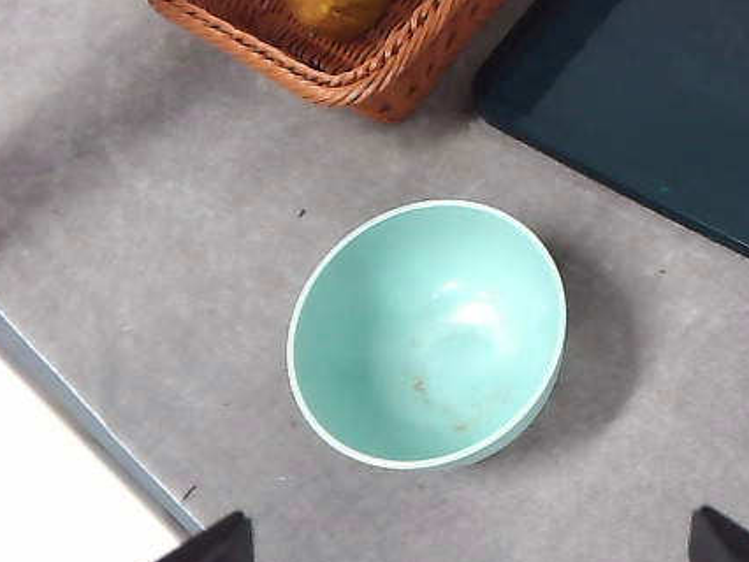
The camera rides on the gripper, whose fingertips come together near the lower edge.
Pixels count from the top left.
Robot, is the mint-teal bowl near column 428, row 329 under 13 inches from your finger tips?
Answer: yep
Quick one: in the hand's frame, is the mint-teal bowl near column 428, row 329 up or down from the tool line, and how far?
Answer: down 2.3 inches
